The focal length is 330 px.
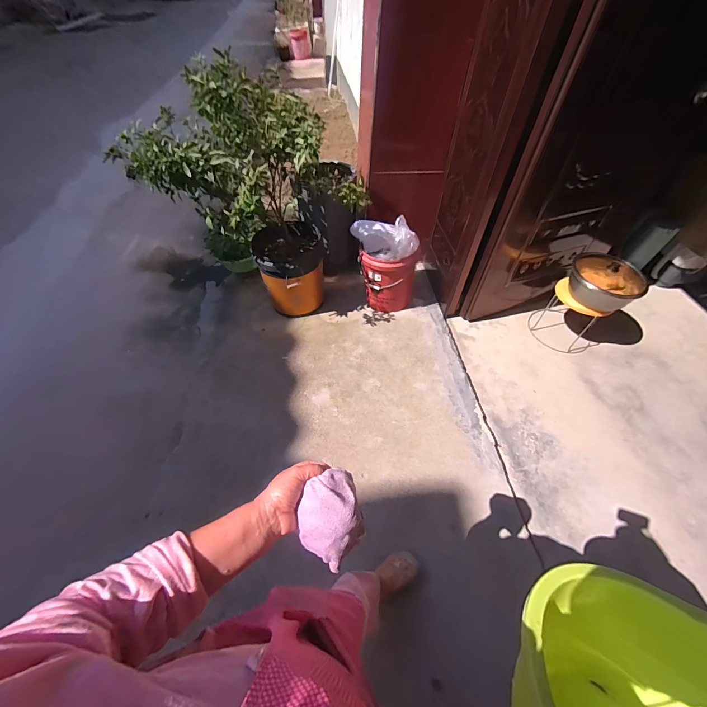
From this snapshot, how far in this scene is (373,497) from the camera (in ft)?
4.306

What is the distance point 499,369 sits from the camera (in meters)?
1.741

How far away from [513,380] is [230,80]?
70.41 inches

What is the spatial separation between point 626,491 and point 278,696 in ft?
5.596

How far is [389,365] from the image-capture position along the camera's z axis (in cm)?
169.2

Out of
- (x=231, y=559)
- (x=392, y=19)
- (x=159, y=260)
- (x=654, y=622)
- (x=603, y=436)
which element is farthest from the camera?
(x=159, y=260)

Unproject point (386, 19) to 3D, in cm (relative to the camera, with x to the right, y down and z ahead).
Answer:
(12.5, -127.5, 125.3)

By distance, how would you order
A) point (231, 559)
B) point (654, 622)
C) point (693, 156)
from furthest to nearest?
point (693, 156) → point (654, 622) → point (231, 559)

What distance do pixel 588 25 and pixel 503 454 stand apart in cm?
147.8

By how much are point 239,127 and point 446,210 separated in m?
1.049

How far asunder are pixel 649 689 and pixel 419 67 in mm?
2103

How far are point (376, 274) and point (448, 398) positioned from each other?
733 millimetres

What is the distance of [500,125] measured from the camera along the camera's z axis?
49.03 inches

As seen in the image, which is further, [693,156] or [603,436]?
[693,156]

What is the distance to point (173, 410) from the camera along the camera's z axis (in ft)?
5.188

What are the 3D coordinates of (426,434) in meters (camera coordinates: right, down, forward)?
(0.328, 0.366, 1.473)

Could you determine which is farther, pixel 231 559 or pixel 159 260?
pixel 159 260

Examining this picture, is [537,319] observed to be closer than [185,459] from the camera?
No

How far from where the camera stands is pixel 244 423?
5.041 feet

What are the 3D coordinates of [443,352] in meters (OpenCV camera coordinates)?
(0.470, -0.007, 1.719)

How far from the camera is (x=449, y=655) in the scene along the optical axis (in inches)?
41.15

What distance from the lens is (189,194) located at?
150.3 centimetres

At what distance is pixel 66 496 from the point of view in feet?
4.343
